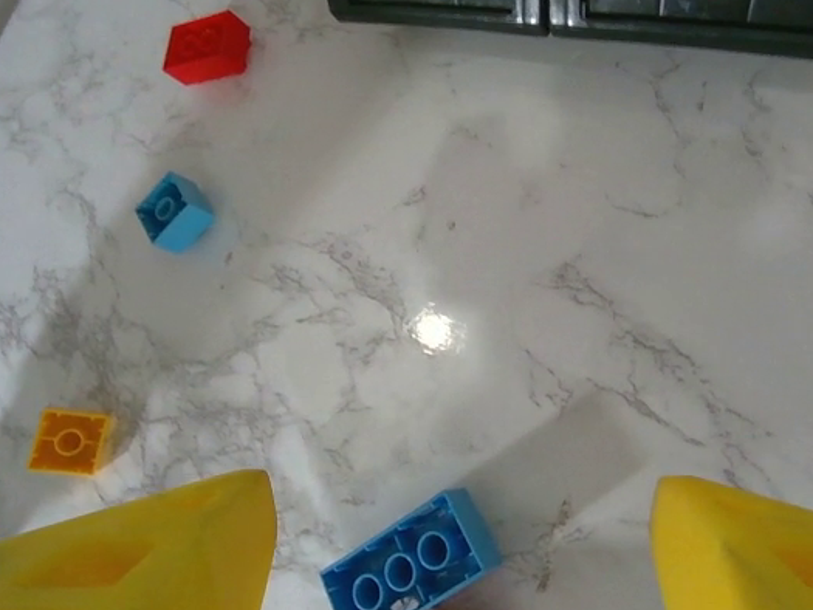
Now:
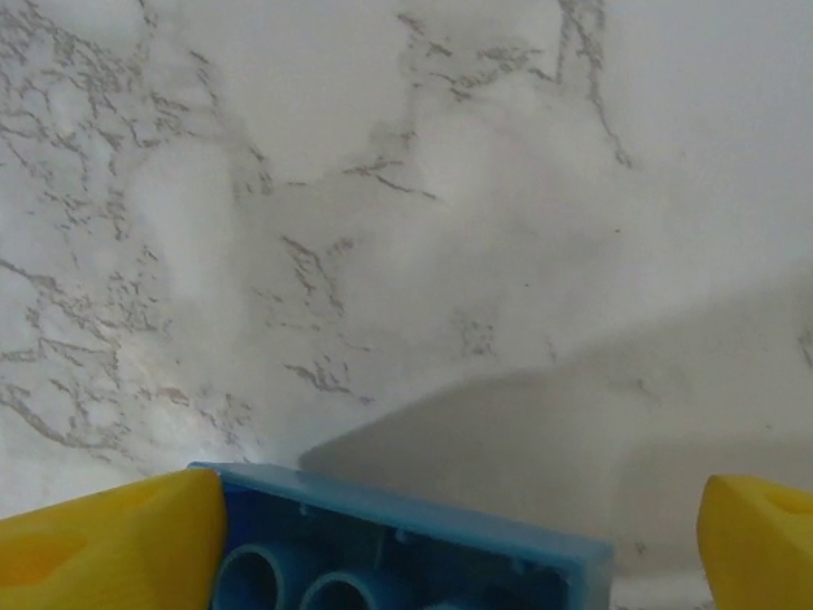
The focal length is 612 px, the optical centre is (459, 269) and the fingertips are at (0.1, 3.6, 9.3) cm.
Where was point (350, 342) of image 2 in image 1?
[359, 481]
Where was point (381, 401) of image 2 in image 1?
[377, 501]
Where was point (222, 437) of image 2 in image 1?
[327, 542]
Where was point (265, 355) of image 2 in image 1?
[332, 500]
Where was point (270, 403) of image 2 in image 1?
[339, 519]
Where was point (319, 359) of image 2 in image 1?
[351, 493]
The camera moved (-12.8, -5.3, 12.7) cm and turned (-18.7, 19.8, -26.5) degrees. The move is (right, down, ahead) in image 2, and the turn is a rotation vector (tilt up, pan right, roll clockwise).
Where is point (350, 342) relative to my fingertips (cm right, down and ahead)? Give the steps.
In image 1: (359, 481)
Lens distortion: small
Without the rotation = (359, 481) rotated by (18.7, -19.8, 26.5) degrees = (85, 169)
Shift in x = 85 - 350 = -265 px
Pixels from centre = 85 - 459 = -374 px
Depth = (focal length * move right - pixels from centre * move ahead) / shift = (612 * (-12.8) - (-374) * 12.7) / (-265) = (-7833.6 - (-4749.8)) / (-265) = -3083.8 / (-265) = 11.6 cm
Right of the camera = (x - centre x) * depth / focal length = (350 - 459) * 11.6 / 612 = -2.1 cm
Down from the camera = (y - centre y) * depth / focal length = (342 - 269) * 11.6 / 612 = 1.4 cm
From the fingertips = (right, down, depth) - fingertips = (-2.1, 1.4, 11.6) - (0.1, 3.6, 9.3) = (-2.2, -2.2, 2.3) cm
Is that point where the fingertips would close? no
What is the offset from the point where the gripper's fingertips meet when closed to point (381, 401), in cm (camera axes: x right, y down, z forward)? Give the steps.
In image 1: (377, 501)
Lens distortion: small
Without the rotation = (377, 501) rotated by (18.7, -19.8, 26.5) degrees = (99, 196)
Shift in x = 99 - 381 = -282 px
Pixels from centre = 99 - 459 = -360 px
Depth = (focal length * move right - pixels from centre * move ahead) / shift = (612 * (-12.8) - (-360) * 12.7) / (-282) = (-7833.6 - (-4572)) / (-282) = -3261.6 / (-282) = 11.6 cm
Right of the camera = (x - centre x) * depth / focal length = (381 - 459) * 11.6 / 612 = -1.5 cm
Down from the camera = (y - centre y) * depth / focal length = (401 - 269) * 11.6 / 612 = 2.5 cm
From the fingertips = (right, down, depth) - fingertips = (-1.5, 2.5, 11.6) - (0.1, 3.6, 9.3) = (-1.6, -1.1, 2.3) cm
Is that point where the fingertips would close? no
